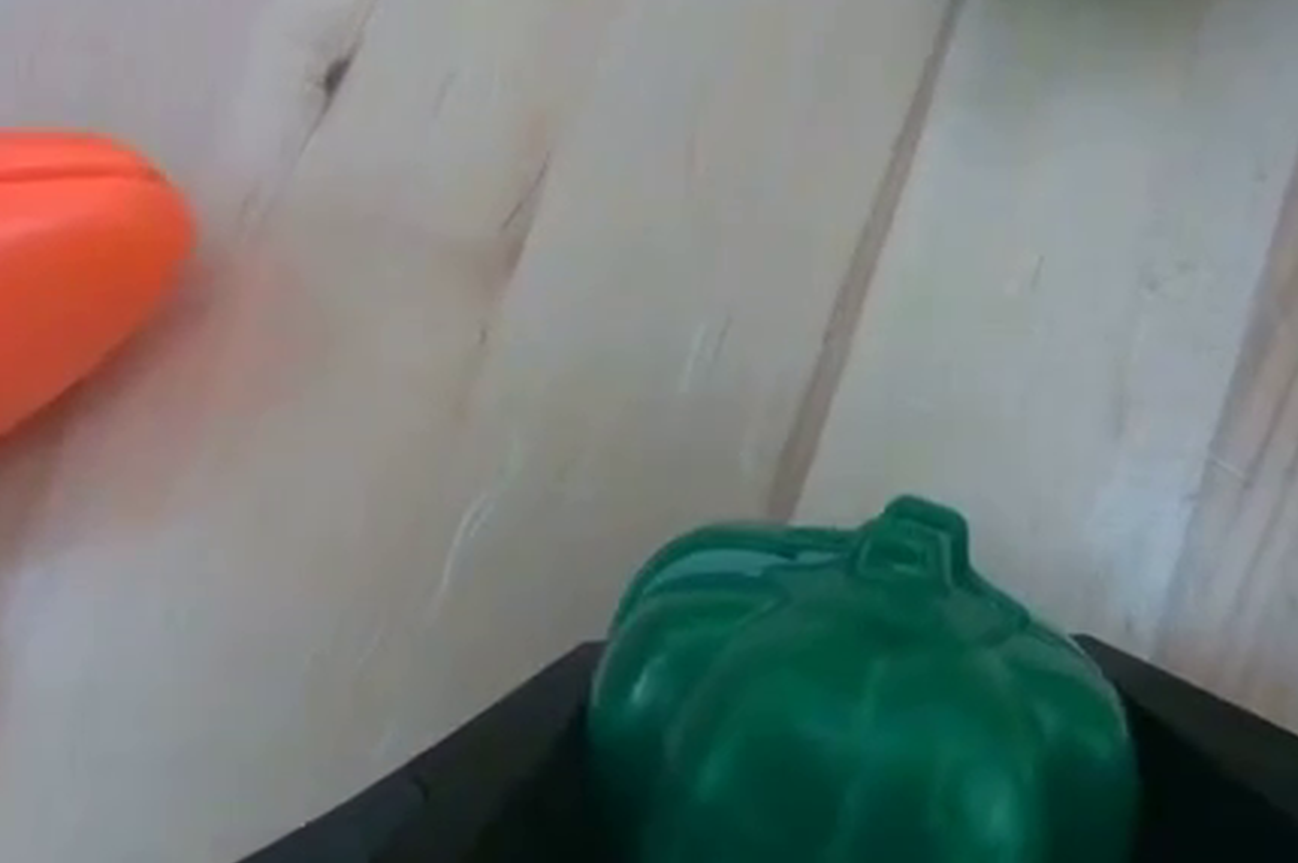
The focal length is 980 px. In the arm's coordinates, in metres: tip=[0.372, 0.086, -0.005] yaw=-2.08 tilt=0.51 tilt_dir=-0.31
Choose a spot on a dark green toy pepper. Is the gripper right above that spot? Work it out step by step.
Dark green toy pepper: at (861, 773)
Going straight down, the gripper lands at: (837, 673)
Gap right in the image ≈ 0.003 m
Gap up in the image ≈ -0.007 m
Image right, in the arm's axes = (cos(yaw), sin(yaw)) = (cos(-2.08), sin(-2.08)) = (-0.487, -0.873)
Image up, in the arm's axes = (-sin(yaw), cos(yaw)) = (0.873, -0.487)
Move = gap right · image right + gap up · image up = 0.003 · (-0.487, -0.873) + (-0.007) · (0.873, -0.487) = (-0.008, 0.001) m
Goal = tip + move = (0.372, 0.086) + (-0.008, 0.001) = (0.364, 0.087) m
Length of the move = √((-0.008)² + 0.001²) = 0.008 m
Lined up (within 0.02 m)? 0.008 < 0.02, so yes
